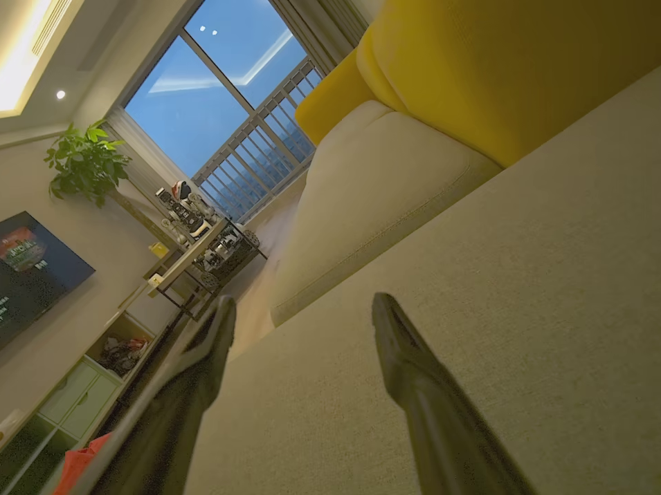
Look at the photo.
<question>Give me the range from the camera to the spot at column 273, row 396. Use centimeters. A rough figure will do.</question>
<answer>about 39 centimeters</answer>
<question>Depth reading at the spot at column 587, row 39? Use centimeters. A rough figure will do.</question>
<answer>about 50 centimeters</answer>
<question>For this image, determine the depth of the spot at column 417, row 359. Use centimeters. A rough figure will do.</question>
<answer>about 8 centimeters</answer>
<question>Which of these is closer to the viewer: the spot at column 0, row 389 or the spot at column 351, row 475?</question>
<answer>the spot at column 351, row 475</answer>
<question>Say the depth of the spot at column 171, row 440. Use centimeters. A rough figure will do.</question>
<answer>about 6 centimeters</answer>
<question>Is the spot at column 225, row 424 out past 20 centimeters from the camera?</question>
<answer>yep</answer>
